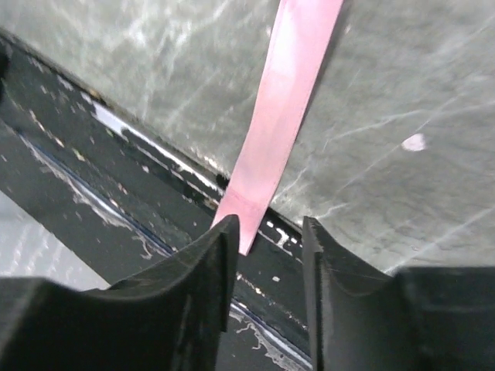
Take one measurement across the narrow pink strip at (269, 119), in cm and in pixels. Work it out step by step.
True span ~ 2.9 cm
Edges: (253, 114), (298, 129)
Span in the image = sqrt((298 - 253)**2 + (129 - 114)**2) = 47 px
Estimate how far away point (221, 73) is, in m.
0.206
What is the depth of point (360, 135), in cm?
18.0
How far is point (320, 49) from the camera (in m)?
0.183
